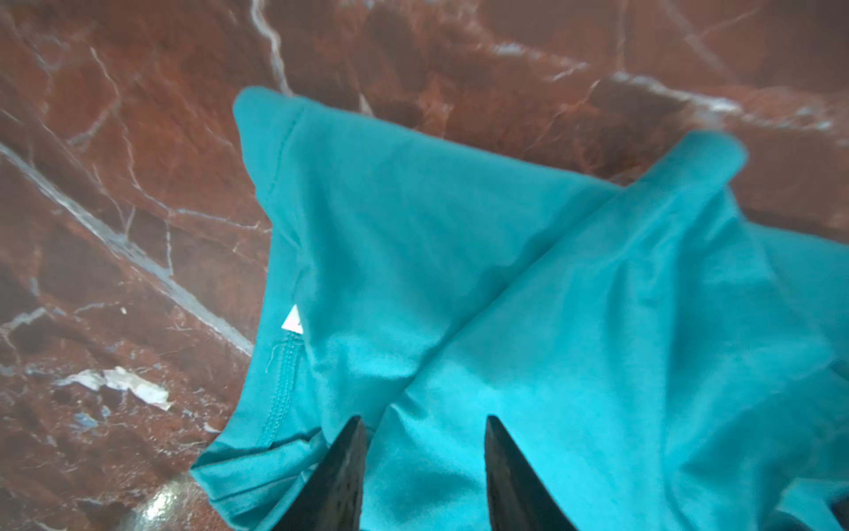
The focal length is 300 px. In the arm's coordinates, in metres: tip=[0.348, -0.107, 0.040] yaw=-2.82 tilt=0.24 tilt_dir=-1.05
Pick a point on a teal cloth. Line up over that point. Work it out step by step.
Teal cloth: at (440, 255)
Where the gripper would land: (422, 393)
Offset right in the picture ≈ 0.007 m
Offset up in the picture ≈ 0.049 m
Picture right, in the arm's axes = (cos(yaw), sin(yaw)) = (cos(-2.82), sin(-2.82)) = (-0.949, -0.316)
Picture up, in the arm's axes = (-sin(yaw), cos(yaw)) = (0.316, -0.949)
Move = offset right × picture right + offset up × picture up = 0.007 × (-0.949, -0.316) + 0.049 × (0.316, -0.949) = (0.009, -0.049) m
Target = tip + move = (0.348, -0.107) + (0.009, -0.049) = (0.357, -0.156) m
Length of the move = √(0.009² + (-0.049)²) = 0.050 m
Lined up before moving (within 0.02 m)? 0.050 ≥ 0.02, so no
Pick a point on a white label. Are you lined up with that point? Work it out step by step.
White label: at (293, 321)
Where the gripper would land: (422, 393)
Offset right in the picture ≈ -0.053 m
Offset up in the picture ≈ 0.022 m
Picture right, in the arm's axes = (cos(yaw), sin(yaw)) = (cos(-2.82), sin(-2.82)) = (-0.949, -0.316)
Picture up, in the arm's axes = (-sin(yaw), cos(yaw)) = (0.316, -0.949)
Move = offset right × picture right + offset up × picture up = -0.053 × (-0.949, -0.316) + 0.022 × (0.316, -0.949) = (0.057, -0.004) m
Target = tip + move = (0.348, -0.107) + (0.057, -0.004) = (0.405, -0.111) m
Length of the move = √(0.057² + (-0.004)²) = 0.057 m
Lined up (within 0.02 m)? 0.057 ≥ 0.02, so no
